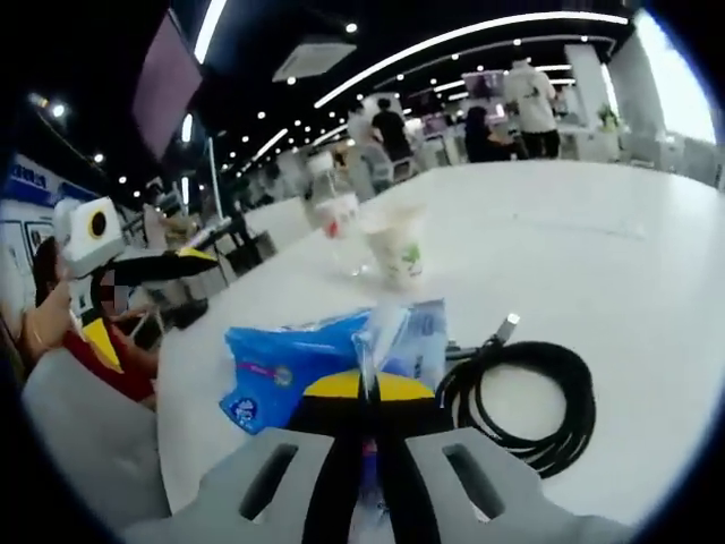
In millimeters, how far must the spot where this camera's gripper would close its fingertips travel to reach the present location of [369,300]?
157

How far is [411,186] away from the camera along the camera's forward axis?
0.793m

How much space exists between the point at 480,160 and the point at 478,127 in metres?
0.341

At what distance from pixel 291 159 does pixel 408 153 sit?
272.9cm

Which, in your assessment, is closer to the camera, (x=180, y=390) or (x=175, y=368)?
(x=180, y=390)

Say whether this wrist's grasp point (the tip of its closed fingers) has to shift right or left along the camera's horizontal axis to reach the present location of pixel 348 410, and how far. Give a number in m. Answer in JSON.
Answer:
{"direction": "left", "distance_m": 0.018}

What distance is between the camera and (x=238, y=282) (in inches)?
20.51

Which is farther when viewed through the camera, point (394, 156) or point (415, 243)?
point (394, 156)

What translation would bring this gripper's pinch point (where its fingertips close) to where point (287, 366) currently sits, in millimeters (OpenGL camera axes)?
(-64, -9, -14)

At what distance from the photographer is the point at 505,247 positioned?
10.98 inches

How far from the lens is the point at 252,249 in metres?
0.818

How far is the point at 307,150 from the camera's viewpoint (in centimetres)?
442.3

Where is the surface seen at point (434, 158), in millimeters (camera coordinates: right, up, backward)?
(999, 1632, -3212)

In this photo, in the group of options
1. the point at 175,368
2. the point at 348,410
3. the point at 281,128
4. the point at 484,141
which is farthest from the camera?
the point at 281,128

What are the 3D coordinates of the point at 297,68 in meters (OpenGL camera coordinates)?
(-0.935, 2.670, -2.285)

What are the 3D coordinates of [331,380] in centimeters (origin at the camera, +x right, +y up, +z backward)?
(-1.6, -5.0, -9.9)

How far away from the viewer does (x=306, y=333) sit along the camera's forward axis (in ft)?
0.484

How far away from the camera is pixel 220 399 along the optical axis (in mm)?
200

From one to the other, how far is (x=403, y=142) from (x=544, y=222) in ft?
9.870

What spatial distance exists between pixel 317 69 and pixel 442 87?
260.7cm

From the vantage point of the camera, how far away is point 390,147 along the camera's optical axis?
2.884 metres

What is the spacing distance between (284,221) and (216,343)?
1835 mm

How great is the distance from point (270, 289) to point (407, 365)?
0.322 m

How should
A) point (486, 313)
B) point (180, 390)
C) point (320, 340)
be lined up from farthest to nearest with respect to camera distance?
point (180, 390), point (486, 313), point (320, 340)

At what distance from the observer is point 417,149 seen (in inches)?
123.33

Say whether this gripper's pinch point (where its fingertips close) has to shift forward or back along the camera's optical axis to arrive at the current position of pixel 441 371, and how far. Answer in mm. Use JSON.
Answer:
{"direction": "forward", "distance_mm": 25}

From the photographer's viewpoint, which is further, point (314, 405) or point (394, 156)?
point (394, 156)
